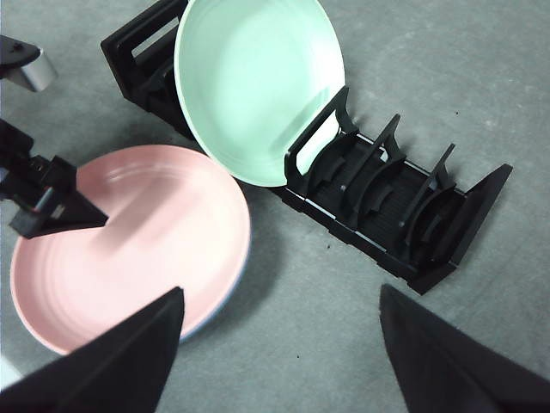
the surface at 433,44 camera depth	0.523 m
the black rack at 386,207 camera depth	0.400 m
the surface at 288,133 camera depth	0.409 m
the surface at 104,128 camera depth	0.443 m
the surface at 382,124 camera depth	0.459 m
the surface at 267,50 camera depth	0.384 m
